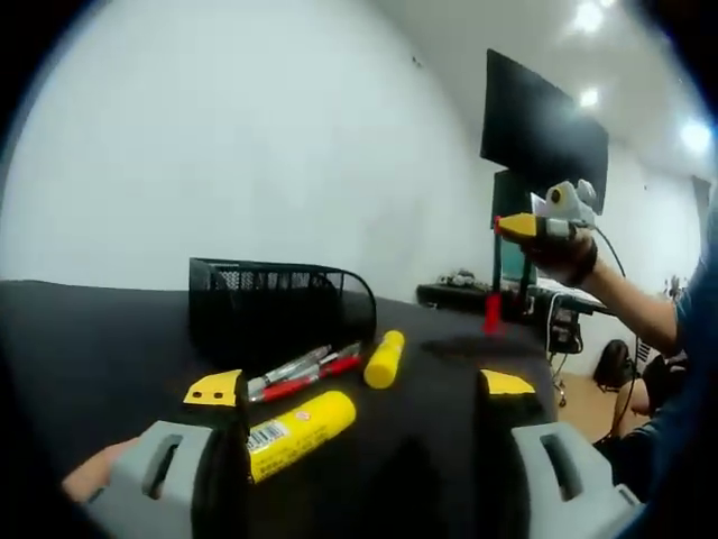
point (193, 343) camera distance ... 21 centimetres
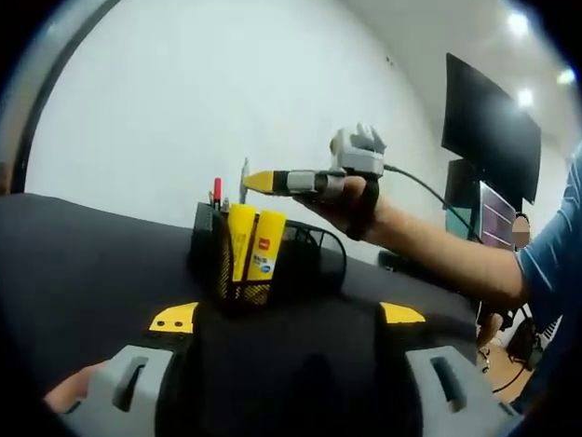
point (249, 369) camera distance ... 11 centimetres
